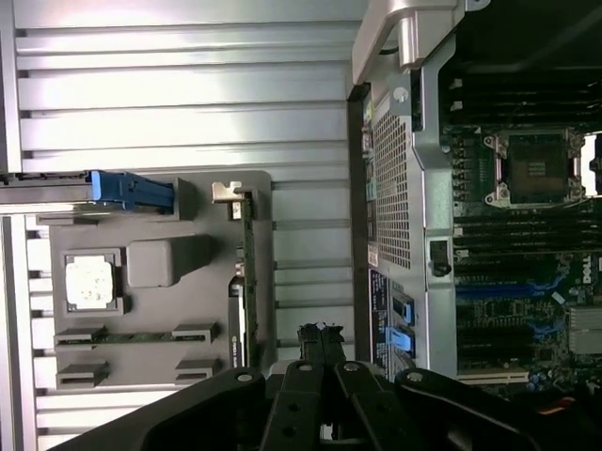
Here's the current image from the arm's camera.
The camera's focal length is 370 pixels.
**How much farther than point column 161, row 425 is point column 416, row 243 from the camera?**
5.5 in

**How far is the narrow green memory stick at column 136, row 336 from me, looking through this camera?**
13.8 in

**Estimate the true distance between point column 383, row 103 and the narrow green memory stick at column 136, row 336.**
11.9 in

